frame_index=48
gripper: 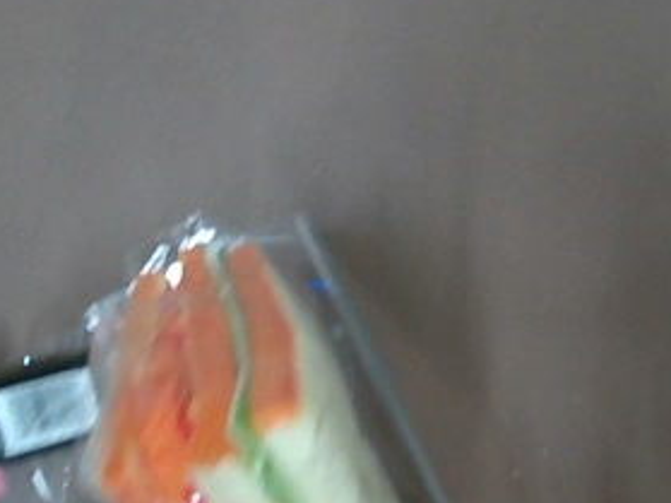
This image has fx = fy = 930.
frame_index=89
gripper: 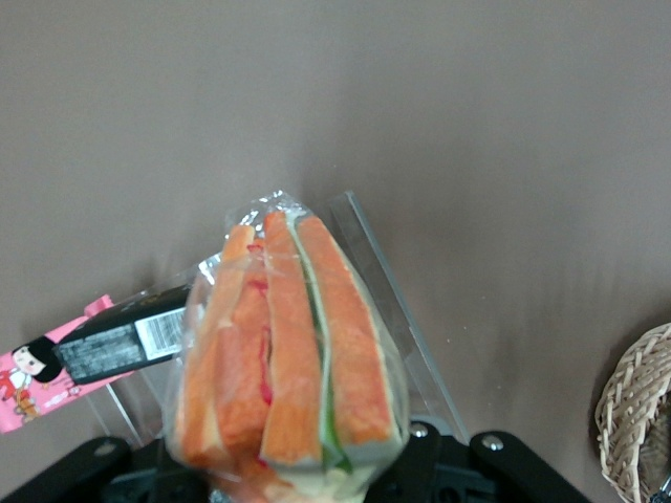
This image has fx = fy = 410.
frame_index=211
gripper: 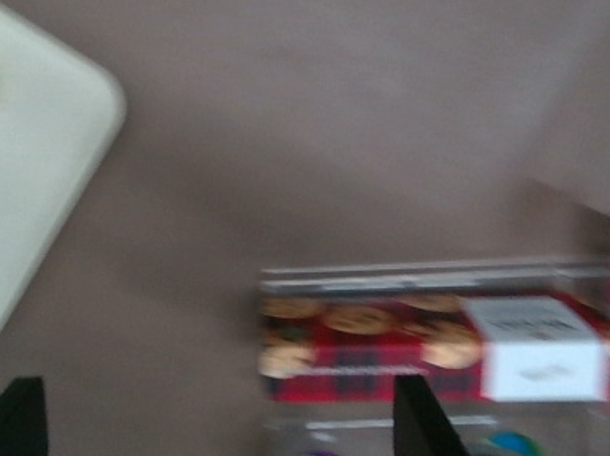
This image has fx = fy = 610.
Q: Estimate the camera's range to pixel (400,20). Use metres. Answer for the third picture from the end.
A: 0.449 metres.
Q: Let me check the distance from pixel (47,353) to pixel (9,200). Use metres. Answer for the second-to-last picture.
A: 0.141 metres.
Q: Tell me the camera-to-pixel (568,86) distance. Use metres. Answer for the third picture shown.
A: 0.482 metres.
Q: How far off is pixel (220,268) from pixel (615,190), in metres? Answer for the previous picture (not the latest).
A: 0.344 metres.
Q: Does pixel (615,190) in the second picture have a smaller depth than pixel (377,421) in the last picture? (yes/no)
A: Yes.
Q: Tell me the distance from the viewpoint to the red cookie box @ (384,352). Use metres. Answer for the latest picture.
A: 0.401 metres.
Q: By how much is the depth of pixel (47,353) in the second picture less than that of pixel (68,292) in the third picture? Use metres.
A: 0.234 metres.
